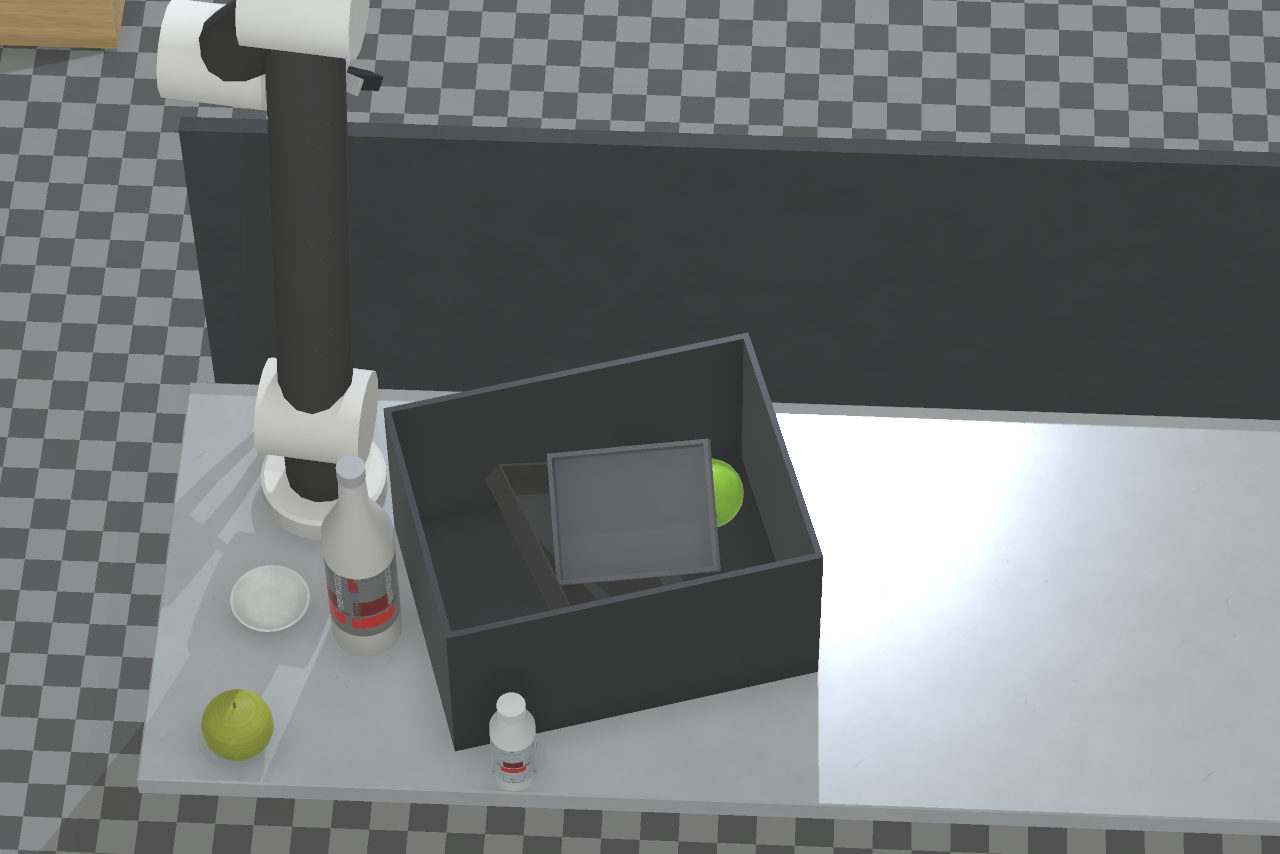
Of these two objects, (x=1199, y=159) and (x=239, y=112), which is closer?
(x=1199, y=159)

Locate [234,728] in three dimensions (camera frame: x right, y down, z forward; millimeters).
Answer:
(-425, 316, 4600)

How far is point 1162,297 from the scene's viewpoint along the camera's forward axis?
16.458ft

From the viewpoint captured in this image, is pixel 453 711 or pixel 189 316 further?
pixel 189 316

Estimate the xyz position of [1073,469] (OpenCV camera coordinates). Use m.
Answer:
(0.481, 0.047, 4.865)

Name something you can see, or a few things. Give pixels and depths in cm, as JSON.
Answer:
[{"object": "bottle", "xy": [360, 566], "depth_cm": 458.7}]

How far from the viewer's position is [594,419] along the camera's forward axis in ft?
15.582

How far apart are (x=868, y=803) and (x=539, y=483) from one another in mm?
488

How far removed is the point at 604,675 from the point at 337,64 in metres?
0.713

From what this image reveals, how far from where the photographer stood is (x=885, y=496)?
15.897 feet

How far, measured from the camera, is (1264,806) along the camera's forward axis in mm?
4611

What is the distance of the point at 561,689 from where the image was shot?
4.612 metres

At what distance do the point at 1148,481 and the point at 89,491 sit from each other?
1.558 meters

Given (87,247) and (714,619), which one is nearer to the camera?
(714,619)

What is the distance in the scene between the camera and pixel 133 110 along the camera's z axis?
6116 millimetres

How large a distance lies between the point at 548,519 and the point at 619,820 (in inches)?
34.61

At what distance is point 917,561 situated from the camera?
4.795m

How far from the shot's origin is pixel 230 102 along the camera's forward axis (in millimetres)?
4532
